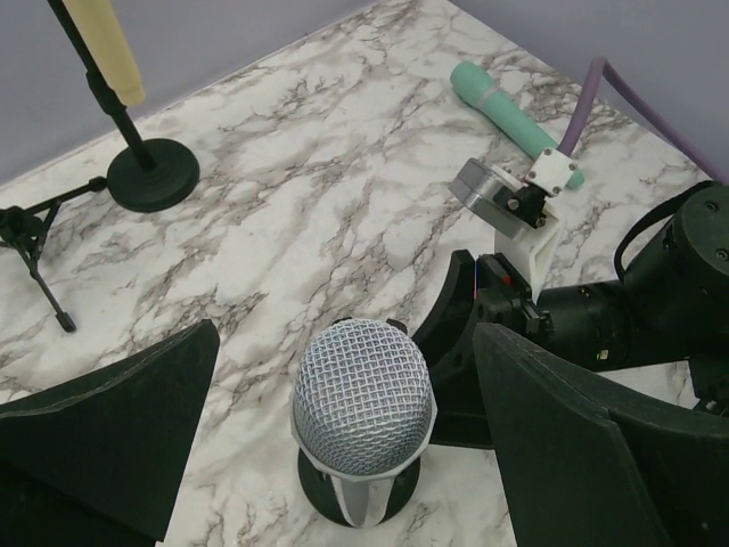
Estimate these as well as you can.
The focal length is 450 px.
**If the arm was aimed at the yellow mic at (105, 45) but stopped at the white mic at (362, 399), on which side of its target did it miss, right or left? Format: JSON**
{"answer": "right"}

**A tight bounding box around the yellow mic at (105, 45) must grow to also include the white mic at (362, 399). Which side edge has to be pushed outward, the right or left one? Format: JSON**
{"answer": "right"}

